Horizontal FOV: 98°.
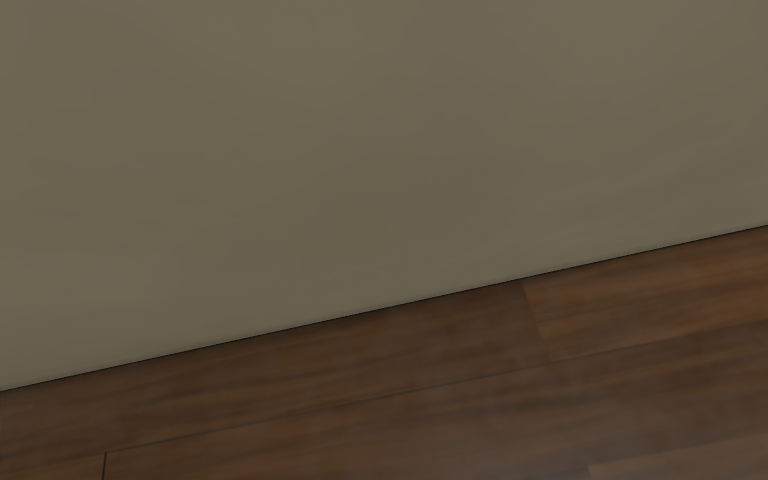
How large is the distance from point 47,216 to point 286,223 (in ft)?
0.43

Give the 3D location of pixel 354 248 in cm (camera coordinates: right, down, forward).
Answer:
(-2.8, 0.8, 31.5)

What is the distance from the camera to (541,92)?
0.17m

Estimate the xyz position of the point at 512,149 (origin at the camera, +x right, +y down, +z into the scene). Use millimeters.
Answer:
(82, -57, 213)

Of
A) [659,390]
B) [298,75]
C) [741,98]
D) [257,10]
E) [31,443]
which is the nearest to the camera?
[257,10]

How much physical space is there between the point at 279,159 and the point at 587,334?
554 mm

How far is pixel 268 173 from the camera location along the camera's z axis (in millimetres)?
189

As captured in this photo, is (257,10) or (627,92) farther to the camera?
(627,92)

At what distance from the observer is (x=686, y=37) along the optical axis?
155 millimetres

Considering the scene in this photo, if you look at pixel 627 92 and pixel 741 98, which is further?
pixel 741 98

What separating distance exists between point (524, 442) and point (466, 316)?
0.644 ft

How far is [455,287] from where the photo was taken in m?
0.55

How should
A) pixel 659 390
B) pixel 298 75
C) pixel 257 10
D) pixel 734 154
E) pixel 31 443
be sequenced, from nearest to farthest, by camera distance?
pixel 257 10
pixel 298 75
pixel 734 154
pixel 659 390
pixel 31 443

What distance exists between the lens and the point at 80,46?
110 mm

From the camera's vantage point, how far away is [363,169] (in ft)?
0.67

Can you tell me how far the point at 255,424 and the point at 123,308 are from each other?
1.042 ft

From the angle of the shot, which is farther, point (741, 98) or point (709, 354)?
point (709, 354)

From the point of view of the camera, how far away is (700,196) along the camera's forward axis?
1.193 feet

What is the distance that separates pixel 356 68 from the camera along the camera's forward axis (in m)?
0.14

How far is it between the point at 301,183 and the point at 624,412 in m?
0.57

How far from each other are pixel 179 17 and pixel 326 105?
2.38 inches

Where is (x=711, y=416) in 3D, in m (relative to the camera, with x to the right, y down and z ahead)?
(0.463, 0.250, 0.474)

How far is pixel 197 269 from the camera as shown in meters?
0.29
